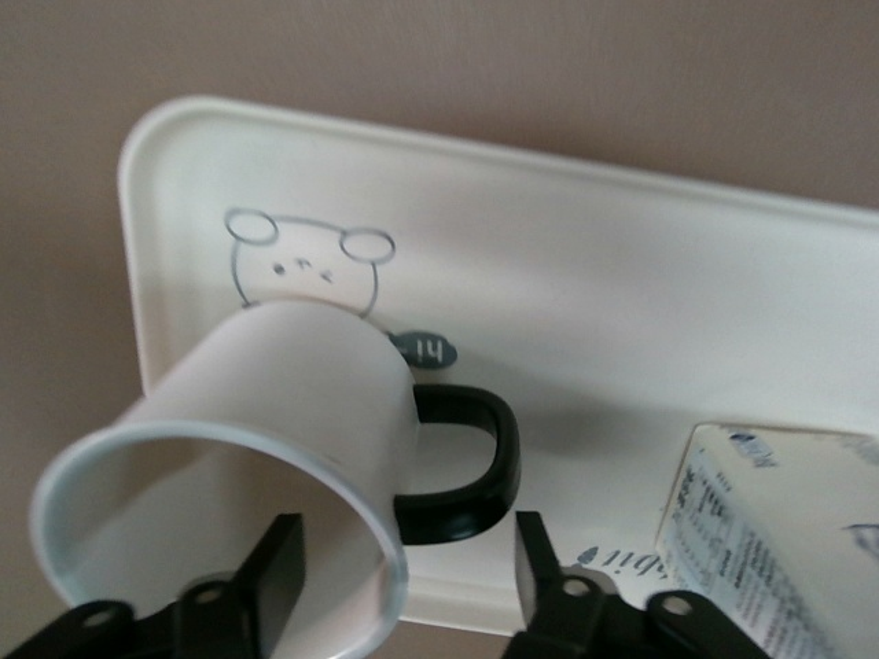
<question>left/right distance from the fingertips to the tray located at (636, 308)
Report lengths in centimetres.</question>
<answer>8.1 centimetres to the right.</answer>
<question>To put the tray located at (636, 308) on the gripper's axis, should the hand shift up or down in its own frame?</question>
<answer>Up.</answer>
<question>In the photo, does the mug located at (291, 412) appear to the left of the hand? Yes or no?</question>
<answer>Yes.</answer>
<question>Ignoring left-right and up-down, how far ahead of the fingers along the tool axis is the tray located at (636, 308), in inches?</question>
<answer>1.4 inches.</answer>
